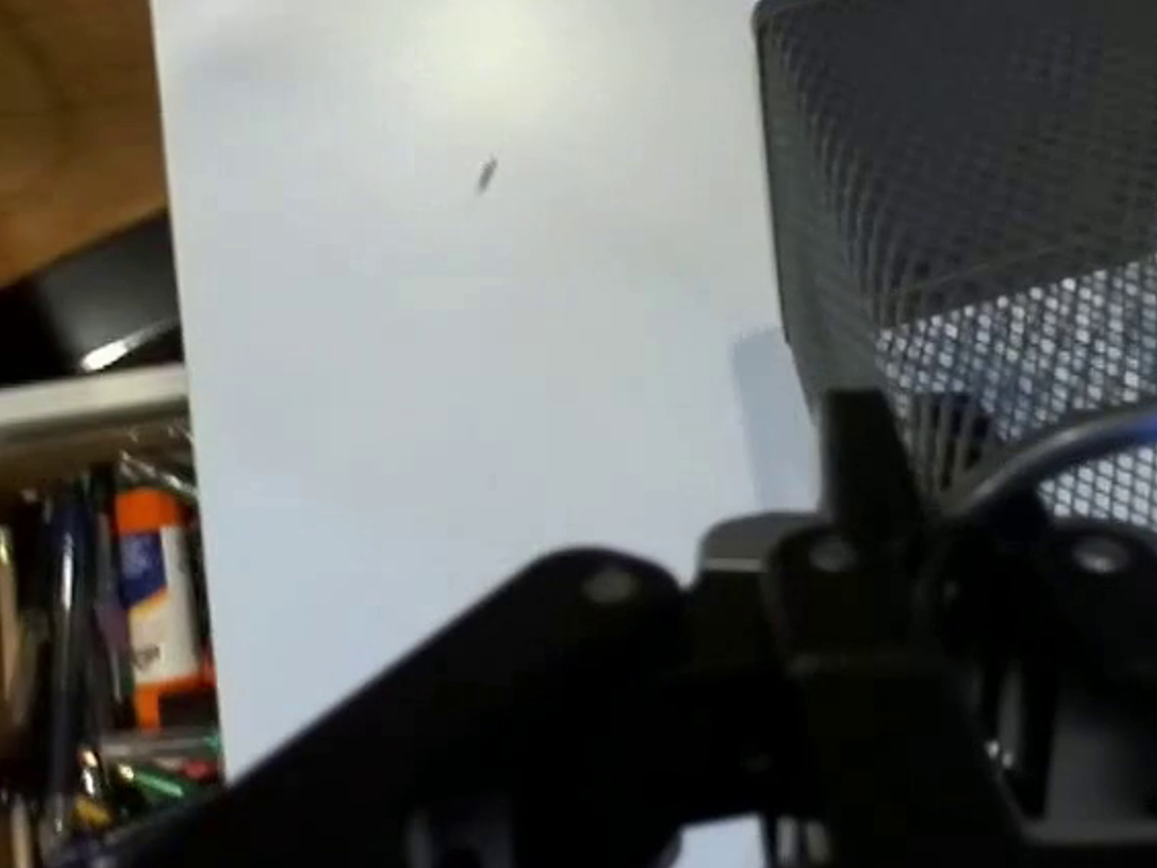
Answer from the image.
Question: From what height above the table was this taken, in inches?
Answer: ~11.7 inches.

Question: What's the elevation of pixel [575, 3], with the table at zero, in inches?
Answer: ~0.0 inches.

